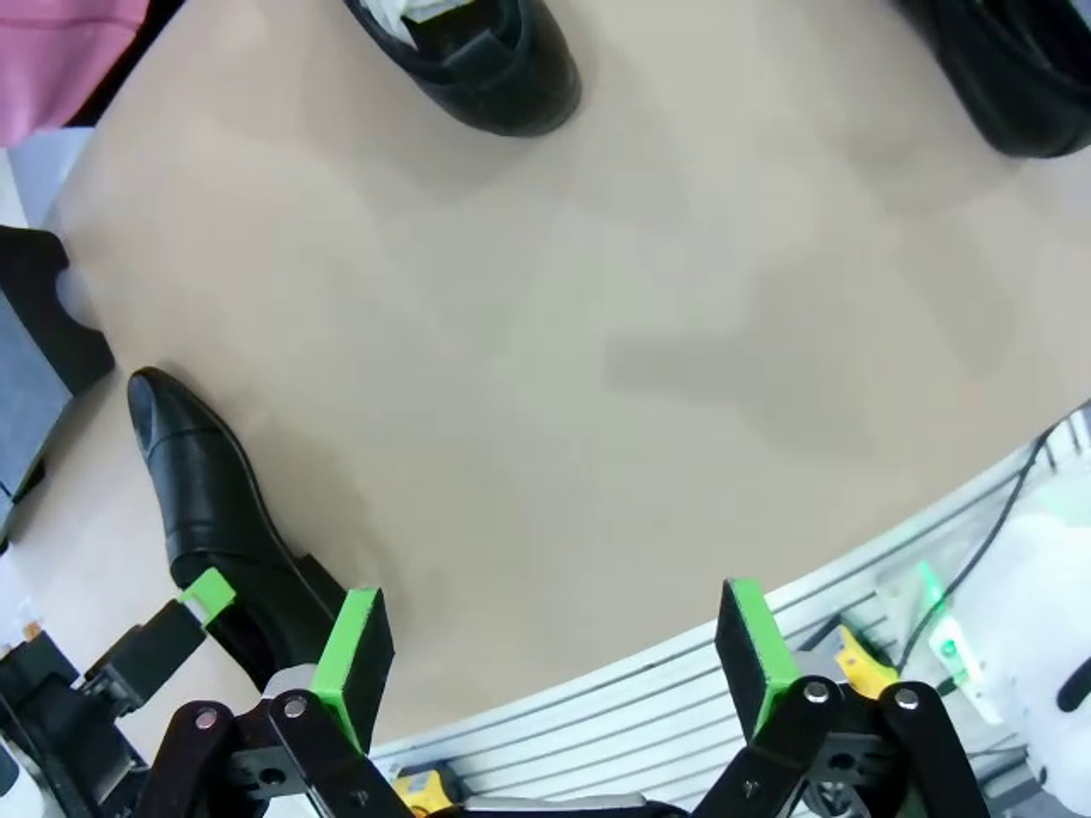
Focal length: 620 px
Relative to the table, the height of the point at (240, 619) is 82mm.
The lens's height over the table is 339mm.
